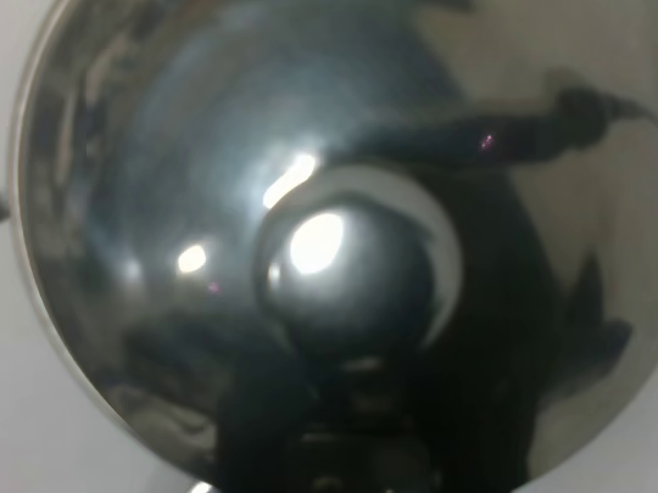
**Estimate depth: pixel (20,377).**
22.7 cm, roughly.

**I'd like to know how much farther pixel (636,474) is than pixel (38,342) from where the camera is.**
About 8.3 cm.

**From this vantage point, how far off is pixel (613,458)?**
Close to 30.3 cm.

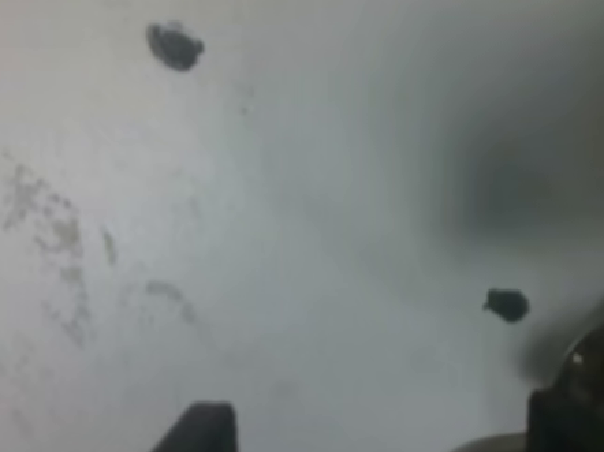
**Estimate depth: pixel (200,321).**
19.3 cm, roughly.

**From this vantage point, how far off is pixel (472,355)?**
Close to 18.2 cm.

